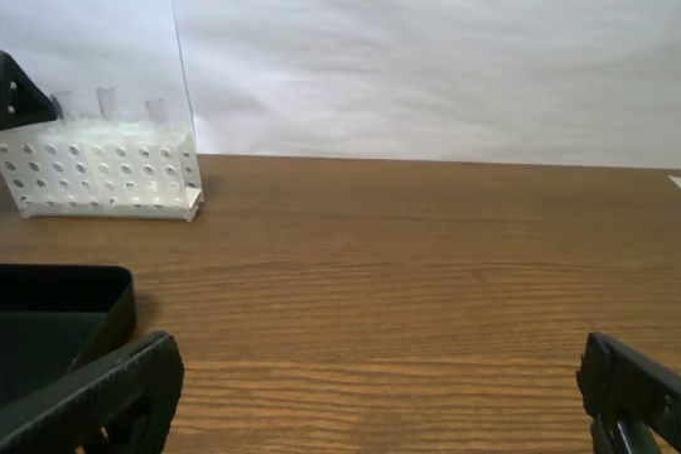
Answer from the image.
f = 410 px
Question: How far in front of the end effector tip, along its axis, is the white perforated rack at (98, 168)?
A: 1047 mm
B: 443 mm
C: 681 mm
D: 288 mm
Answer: D

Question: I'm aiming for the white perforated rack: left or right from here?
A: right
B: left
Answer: B

